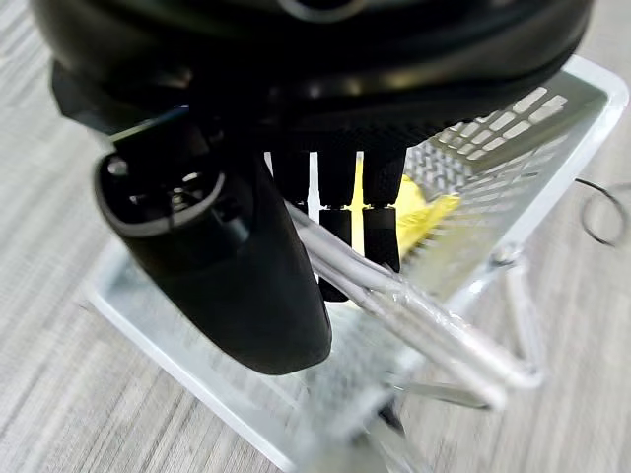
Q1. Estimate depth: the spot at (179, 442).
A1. Around 581 mm.

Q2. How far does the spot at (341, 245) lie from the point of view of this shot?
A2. Depth: 102 mm.

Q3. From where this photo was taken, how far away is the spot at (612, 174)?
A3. Estimated at 658 mm.

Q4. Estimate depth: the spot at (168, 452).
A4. That's 578 mm.

